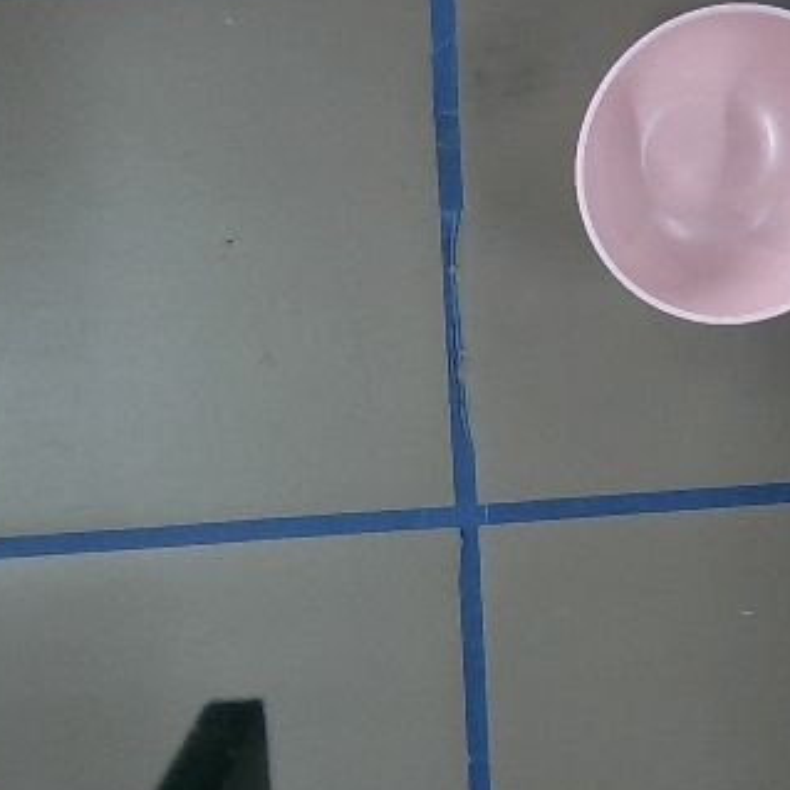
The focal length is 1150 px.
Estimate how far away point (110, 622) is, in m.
0.507
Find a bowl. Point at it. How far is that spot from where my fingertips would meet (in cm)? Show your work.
Where the fingertips would meet: at (610, 722), depth ≈ 16.0 cm
Bowl: at (731, 154), depth ≈ 47.7 cm
Ahead = object depth - fingertip depth = 47.7 - 16.0 = 31.7 cm
Right of the fingertips ≈ 7.4 cm
Down from the fingertips ≈ -12.2 cm
Distance = sqrt(ahead^2 + right^2 + down^2) = sqrt(31.7^2 + 7.4^2 + (-12.2)^2) = 34.8 cm
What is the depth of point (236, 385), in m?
0.486
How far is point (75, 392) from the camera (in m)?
0.481
